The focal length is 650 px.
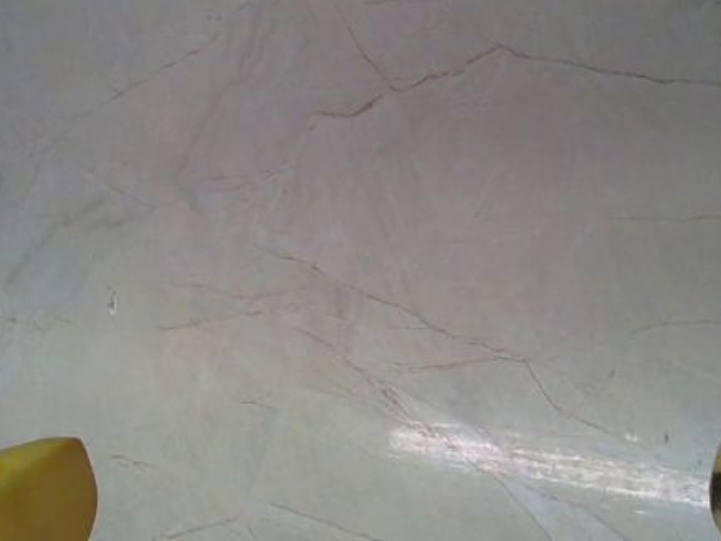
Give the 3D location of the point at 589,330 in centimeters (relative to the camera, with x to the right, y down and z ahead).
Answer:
(6.0, 1.6, 17.0)

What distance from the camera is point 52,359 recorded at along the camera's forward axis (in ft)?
1.08

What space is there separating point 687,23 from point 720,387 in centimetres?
8.7

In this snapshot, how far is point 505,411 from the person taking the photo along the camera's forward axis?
188 mm

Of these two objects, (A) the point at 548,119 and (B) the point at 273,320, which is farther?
(B) the point at 273,320

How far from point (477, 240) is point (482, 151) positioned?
0.083 feet

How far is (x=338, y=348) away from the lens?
221mm

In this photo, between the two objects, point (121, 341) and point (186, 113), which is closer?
point (186, 113)

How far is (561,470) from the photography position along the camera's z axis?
0.18 m

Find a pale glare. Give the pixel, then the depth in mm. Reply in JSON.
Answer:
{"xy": [531, 455], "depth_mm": 185}

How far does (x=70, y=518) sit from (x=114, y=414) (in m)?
0.23

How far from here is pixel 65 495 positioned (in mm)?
91

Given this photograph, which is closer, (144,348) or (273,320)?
(273,320)

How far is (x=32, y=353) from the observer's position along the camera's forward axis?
0.34 metres

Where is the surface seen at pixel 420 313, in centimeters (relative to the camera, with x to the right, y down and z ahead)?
(1.9, 1.3, 19.9)

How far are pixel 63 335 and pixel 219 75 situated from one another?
0.528 feet

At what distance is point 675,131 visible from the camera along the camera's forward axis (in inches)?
5.89

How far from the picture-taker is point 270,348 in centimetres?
23.9
